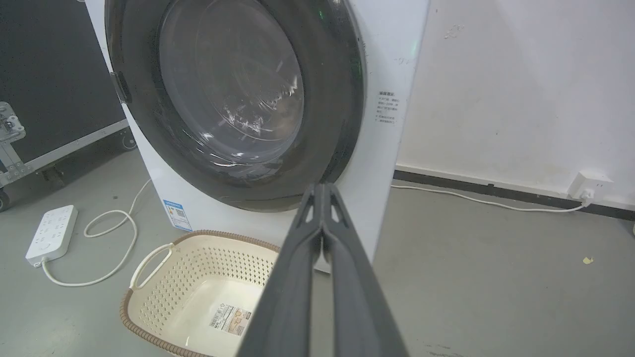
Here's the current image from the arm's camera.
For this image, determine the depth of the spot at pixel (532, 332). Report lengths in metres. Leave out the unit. 0.522
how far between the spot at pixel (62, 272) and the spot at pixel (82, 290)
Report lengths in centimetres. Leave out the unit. 11.7
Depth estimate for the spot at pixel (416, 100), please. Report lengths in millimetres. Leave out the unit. 838
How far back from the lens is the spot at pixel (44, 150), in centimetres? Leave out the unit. 85.3
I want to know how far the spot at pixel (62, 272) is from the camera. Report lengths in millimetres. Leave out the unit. 647
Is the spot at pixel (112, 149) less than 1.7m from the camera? Yes.
